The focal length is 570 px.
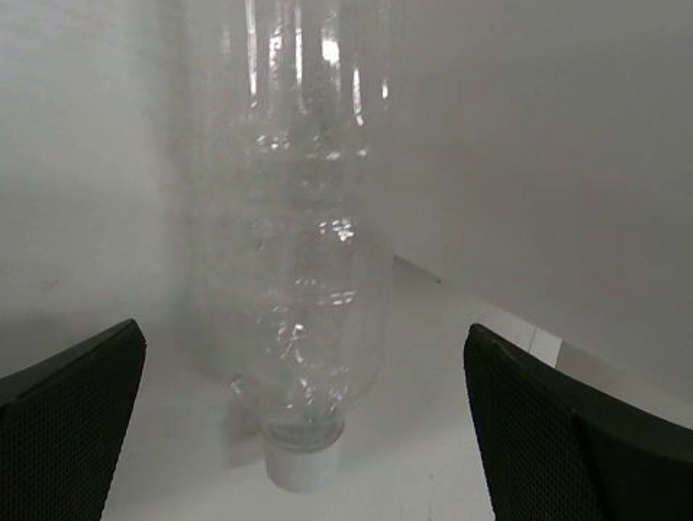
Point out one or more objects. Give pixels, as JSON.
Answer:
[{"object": "plain clear bottle", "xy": [303, 208]}]

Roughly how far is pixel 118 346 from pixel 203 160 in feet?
0.274

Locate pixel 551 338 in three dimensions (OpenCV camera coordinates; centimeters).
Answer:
(15.9, 6.1, 44.5)

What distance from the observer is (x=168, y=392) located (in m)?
0.209

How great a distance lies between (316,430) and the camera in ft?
0.603

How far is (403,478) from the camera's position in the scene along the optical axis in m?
0.345

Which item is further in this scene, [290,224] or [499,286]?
[290,224]

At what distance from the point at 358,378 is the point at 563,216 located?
16.9cm

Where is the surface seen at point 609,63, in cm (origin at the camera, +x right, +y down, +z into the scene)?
(6.1, -4.6, 13.5)

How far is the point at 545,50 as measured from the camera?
148 mm

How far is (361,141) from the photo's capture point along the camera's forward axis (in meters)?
0.198

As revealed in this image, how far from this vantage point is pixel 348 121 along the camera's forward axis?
20.3cm

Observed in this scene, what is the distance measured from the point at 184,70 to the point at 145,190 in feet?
0.134

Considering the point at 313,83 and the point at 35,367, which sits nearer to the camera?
the point at 35,367

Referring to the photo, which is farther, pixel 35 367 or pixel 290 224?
pixel 290 224

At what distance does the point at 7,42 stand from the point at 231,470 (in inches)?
7.12

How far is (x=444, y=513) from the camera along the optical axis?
39.8 centimetres

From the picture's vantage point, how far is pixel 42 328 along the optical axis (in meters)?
0.170
